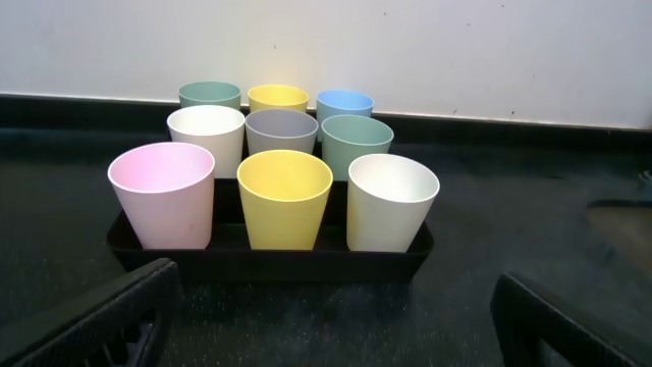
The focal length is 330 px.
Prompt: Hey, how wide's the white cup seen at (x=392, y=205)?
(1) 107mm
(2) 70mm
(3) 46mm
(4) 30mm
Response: (2)

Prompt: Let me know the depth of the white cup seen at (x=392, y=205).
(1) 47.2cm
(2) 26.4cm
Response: (2)

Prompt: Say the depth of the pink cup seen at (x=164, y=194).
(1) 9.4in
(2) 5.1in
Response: (1)

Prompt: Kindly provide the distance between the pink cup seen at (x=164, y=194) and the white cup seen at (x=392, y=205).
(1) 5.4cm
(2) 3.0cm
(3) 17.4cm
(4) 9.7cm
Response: (3)

